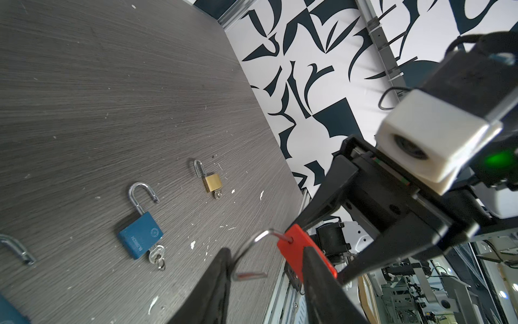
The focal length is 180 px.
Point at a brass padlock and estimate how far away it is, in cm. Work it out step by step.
Location: (213, 184)
Opposite edges: (198, 159), (220, 196)
Span in pixels = √((220 - 198)² + (196 - 159)²) = 43 px
Actual span ≈ 7.8 cm
Depth = focal length · actual span / span in pixels = 180 · 7.8 / 43 = 32.7 cm
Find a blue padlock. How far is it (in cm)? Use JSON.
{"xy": [139, 238], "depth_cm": 20.5}
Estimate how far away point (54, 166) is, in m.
0.180
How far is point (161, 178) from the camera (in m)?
0.269
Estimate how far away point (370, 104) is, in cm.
65.0
